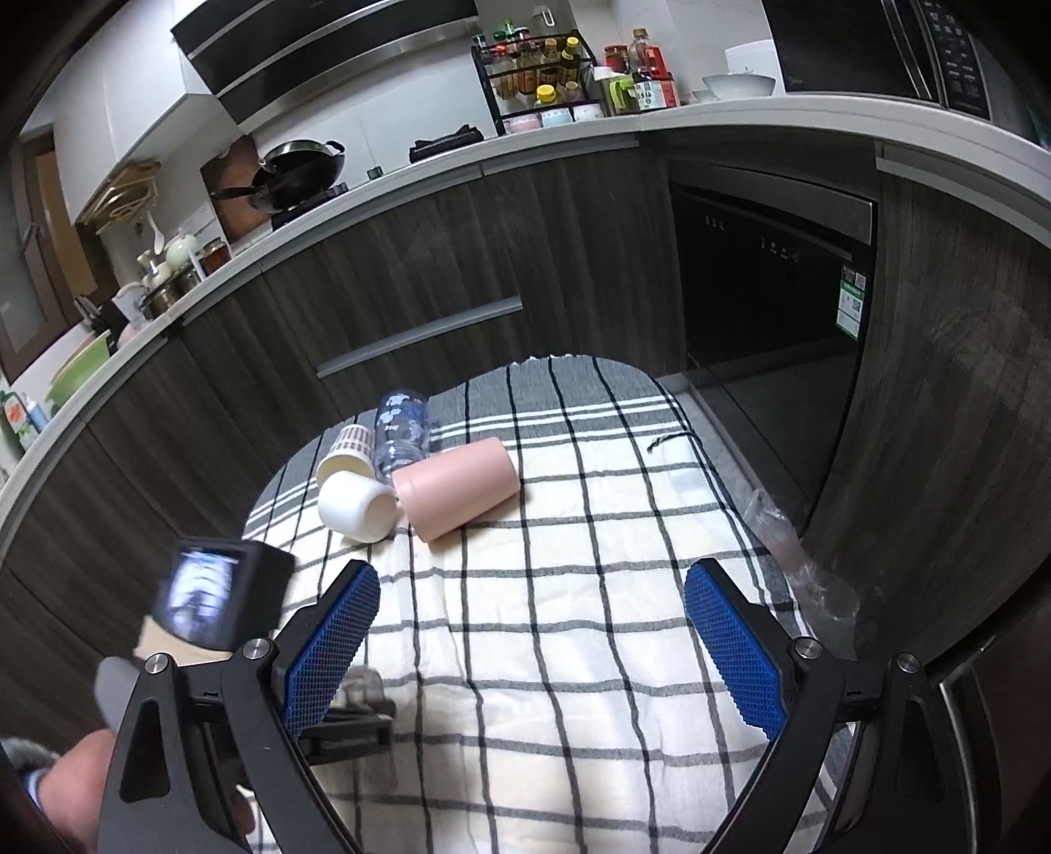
Question: If the robot picked up the checked cloth seen at (567, 713), would it need to carry it left or right to reach the white cup seen at (359, 508)?
Answer: Left

Question: In the image, to move the checked cloth seen at (567, 713) to the white cup seen at (359, 508), is the direction down or up?
Answer: Up

Question: Which is it for the checked cloth seen at (567, 713) to reach the pink cup seen at (443, 491): farther from the camera, or closer to it?
Answer: Farther

Question: Using the pink cup seen at (443, 491) as the anchor, which vertical direction in the image is the checked cloth seen at (567, 713)? Answer up or down.
Answer: Down

Question: is the white cup seen at (359, 508) closer to the camera than the checked cloth seen at (567, 713) or farther? one word please
Answer: Farther

Question: Please say whether the pink cup seen at (443, 491) is narrow enough for gripper fingers that open to 10cm. True or false?
Answer: True

